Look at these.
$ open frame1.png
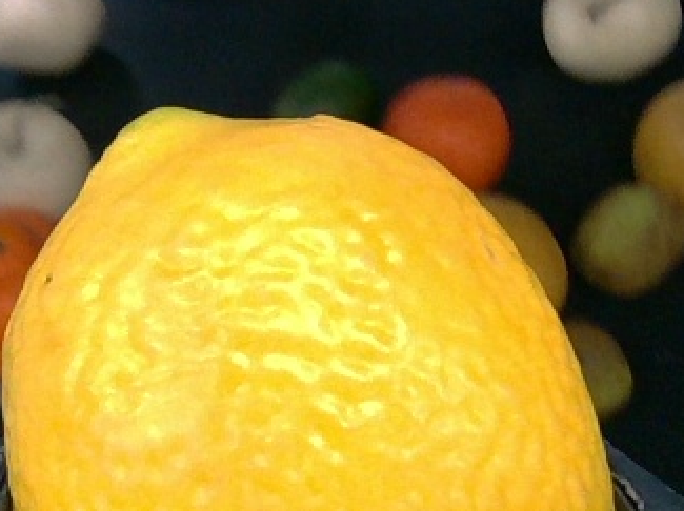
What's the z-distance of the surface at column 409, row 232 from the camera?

8.0 centimetres

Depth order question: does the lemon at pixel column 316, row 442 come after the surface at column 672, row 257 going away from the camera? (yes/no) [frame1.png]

no

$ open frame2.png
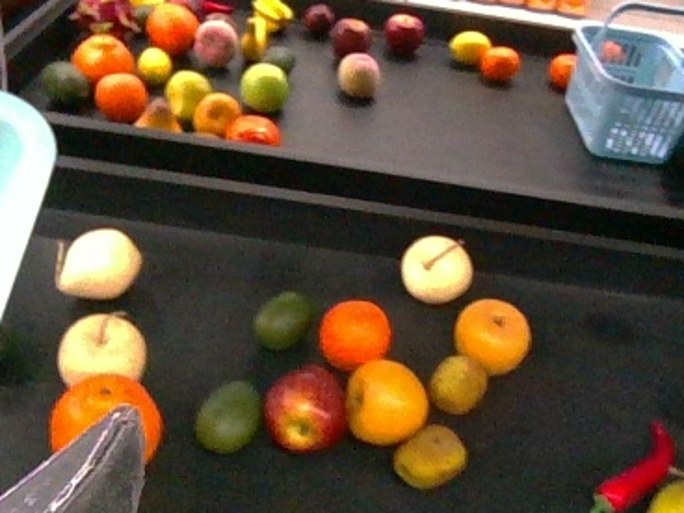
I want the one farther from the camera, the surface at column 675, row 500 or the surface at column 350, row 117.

the surface at column 350, row 117

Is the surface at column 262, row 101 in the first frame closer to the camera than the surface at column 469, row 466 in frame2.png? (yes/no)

yes

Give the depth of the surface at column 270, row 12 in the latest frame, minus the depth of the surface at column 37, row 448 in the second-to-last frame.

156.2 centimetres

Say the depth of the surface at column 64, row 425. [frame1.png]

7.3 centimetres

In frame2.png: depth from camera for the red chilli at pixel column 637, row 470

73.5 centimetres

